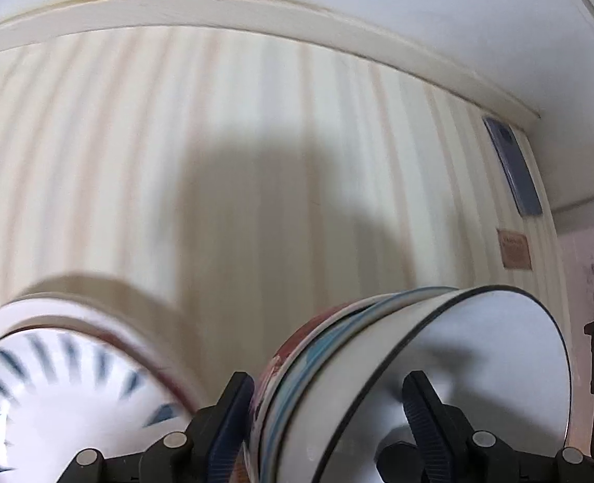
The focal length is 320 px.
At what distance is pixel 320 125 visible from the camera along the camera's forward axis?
0.877 ft

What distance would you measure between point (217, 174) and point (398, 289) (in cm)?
16.7

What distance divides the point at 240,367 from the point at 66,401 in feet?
0.416

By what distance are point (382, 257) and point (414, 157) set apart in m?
0.117

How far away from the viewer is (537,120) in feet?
1.292

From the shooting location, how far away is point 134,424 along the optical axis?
0.511ft

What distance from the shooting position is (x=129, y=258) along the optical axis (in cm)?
19.1

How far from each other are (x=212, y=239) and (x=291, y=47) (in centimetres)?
21.5

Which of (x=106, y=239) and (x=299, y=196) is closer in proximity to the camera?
(x=106, y=239)

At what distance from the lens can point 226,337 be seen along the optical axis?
7.79 inches

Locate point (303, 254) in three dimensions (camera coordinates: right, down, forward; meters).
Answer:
(0.005, 0.009, 0.231)

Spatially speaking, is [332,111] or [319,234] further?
[332,111]

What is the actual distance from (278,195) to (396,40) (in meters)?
0.235

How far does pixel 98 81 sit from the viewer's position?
212 millimetres

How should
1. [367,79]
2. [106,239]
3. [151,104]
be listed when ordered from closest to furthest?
1. [106,239]
2. [151,104]
3. [367,79]

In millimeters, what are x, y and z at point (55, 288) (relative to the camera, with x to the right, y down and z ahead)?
(-162, 23, 168)

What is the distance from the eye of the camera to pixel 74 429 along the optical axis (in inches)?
5.72

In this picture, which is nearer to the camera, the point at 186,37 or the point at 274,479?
the point at 274,479

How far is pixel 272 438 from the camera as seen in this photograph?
72 millimetres

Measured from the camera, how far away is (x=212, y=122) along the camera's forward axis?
23.4 cm

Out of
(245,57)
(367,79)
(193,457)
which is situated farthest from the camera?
(367,79)

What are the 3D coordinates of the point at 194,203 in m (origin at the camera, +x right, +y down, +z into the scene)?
(-0.071, -0.028, 0.214)

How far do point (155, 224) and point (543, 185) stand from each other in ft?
1.730
